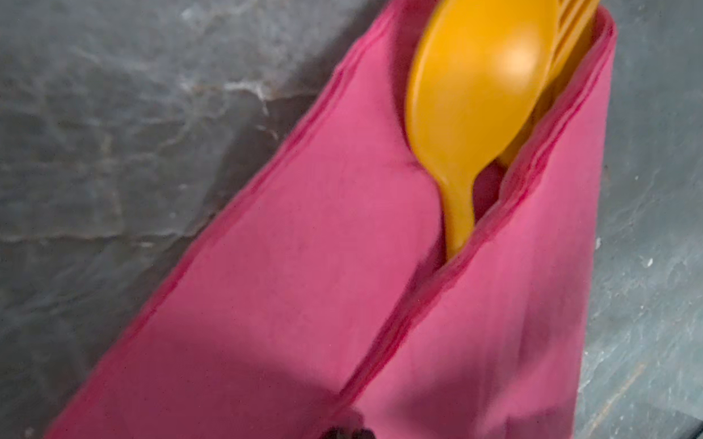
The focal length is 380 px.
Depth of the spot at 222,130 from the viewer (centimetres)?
7.0
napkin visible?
yes
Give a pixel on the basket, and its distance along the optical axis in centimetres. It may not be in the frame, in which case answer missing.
missing
